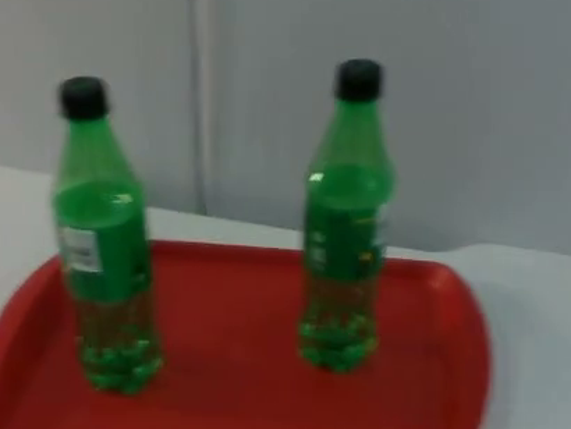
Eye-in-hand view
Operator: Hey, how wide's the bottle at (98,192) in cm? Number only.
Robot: 5.6
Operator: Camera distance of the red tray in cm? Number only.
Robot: 63.6
